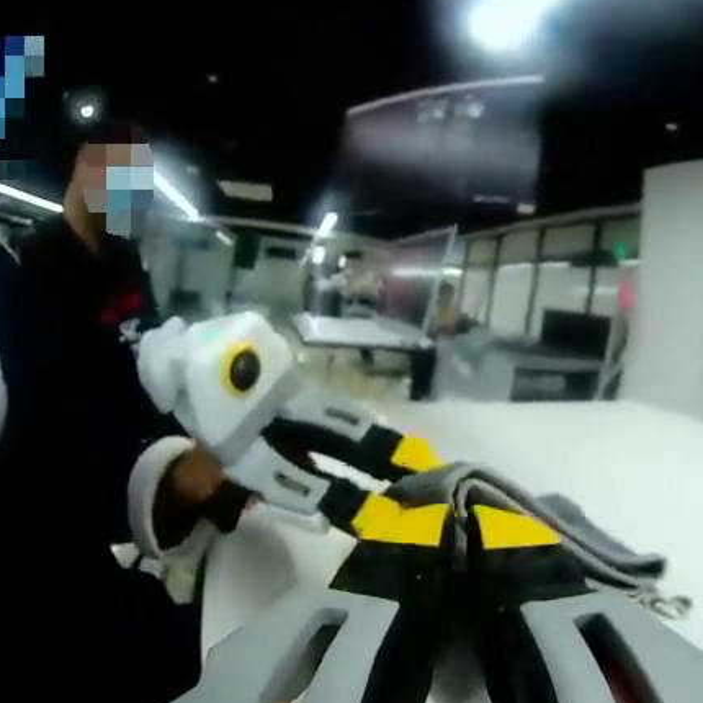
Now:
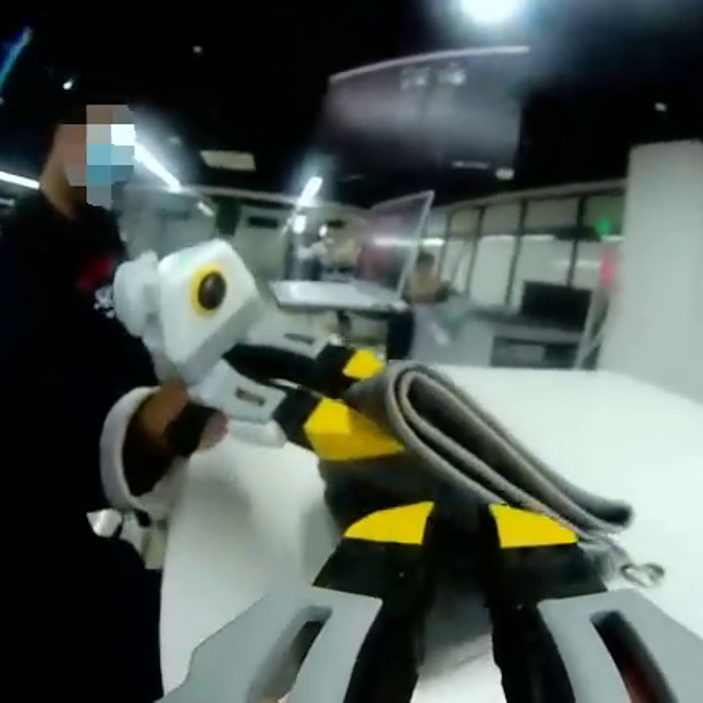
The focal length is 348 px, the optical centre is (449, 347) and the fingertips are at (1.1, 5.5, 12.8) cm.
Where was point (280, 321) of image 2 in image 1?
[317, 391]
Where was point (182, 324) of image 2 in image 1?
[214, 405]
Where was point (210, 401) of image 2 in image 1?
[248, 482]
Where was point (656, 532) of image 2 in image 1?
[682, 565]
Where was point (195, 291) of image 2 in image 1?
[227, 370]
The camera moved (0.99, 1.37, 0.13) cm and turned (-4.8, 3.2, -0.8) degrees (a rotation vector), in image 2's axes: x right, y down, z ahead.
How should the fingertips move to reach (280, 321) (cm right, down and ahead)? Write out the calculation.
Same point in image 1: (317, 391)
Lens distortion: too large to triangulate
Depth ≈ 21.5 cm
Right of the camera ≈ -11.4 cm
Down from the camera ≈ -1.8 cm
From the fingertips = (right, down, depth) − fingertips = (-11.4, -1.8, 21.5) − (1.1, 5.5, 12.8) = (-12.5, -7.3, 8.7) cm
Between the fingers? no
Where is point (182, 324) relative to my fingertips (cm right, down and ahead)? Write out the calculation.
Same point in image 1: (214, 405)
Lens distortion: too large to triangulate
Depth ≈ 14.9 cm
Right of the camera ≈ -14.7 cm
Down from the camera ≈ -1.3 cm
From the fingertips = (right, down, depth) − fingertips = (-14.7, -1.3, 14.9) − (1.1, 5.5, 12.8) = (-15.8, -6.8, 2.1) cm
Between the fingers? no
